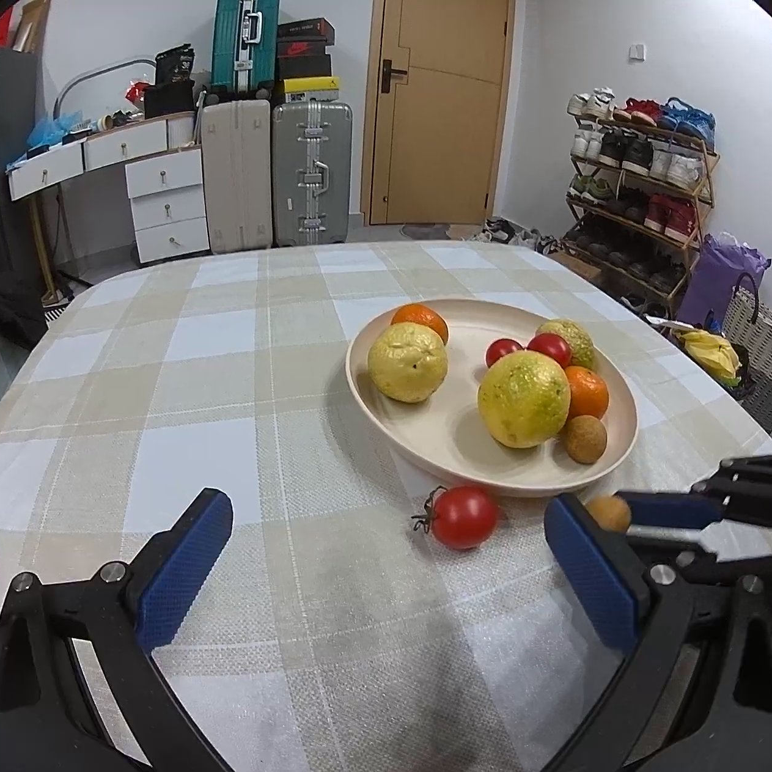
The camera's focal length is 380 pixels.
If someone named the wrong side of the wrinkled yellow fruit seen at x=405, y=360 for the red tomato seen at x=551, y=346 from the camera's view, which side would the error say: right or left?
left
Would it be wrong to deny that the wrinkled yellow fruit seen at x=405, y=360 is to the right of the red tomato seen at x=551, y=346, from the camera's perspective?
no
